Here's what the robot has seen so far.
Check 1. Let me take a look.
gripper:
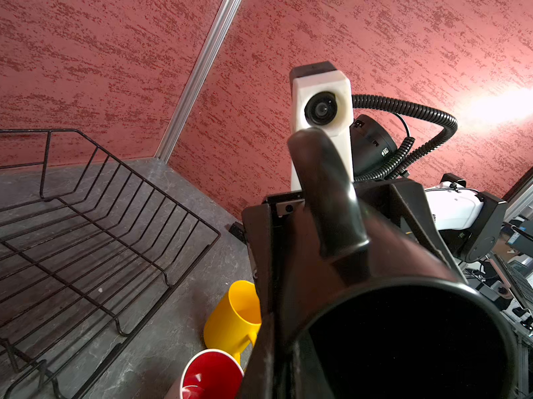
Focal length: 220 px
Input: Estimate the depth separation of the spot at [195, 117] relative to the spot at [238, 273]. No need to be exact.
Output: About 24 cm
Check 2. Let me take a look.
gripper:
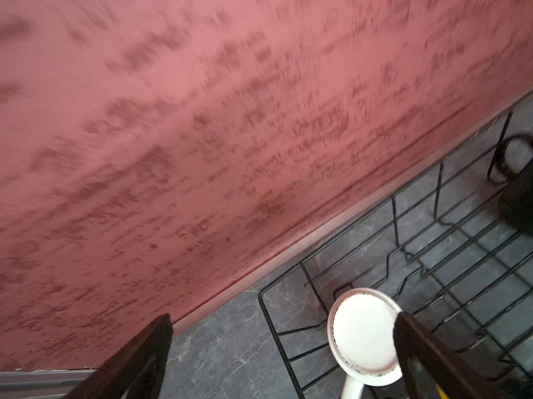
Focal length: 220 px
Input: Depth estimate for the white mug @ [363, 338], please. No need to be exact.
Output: About 22 cm
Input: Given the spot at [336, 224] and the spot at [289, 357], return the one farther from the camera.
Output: The spot at [336, 224]
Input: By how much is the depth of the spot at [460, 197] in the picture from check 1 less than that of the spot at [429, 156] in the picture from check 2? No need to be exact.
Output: 9 cm
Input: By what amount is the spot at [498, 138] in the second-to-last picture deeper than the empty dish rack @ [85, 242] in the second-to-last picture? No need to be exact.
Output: About 19 cm
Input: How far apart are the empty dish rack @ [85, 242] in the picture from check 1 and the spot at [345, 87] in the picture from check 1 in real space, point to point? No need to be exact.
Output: About 48 cm
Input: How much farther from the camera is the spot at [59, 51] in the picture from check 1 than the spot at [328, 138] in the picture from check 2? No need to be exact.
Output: 13 cm
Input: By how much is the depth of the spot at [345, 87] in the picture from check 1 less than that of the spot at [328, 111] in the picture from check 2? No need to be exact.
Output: 13 cm
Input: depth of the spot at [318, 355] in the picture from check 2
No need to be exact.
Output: About 32 cm
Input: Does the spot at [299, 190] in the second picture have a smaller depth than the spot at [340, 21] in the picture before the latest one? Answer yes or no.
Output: Yes
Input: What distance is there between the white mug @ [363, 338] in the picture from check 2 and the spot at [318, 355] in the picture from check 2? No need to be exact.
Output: About 13 cm
